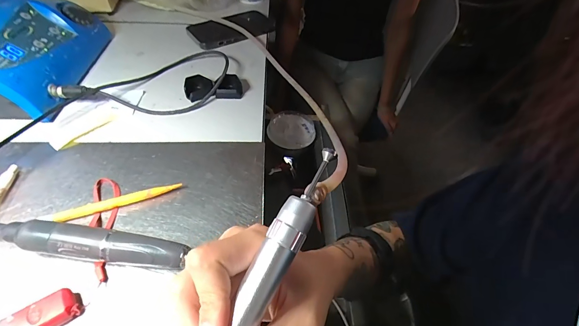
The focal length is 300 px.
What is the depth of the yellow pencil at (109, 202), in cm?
29.1
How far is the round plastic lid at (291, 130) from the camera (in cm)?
52.7
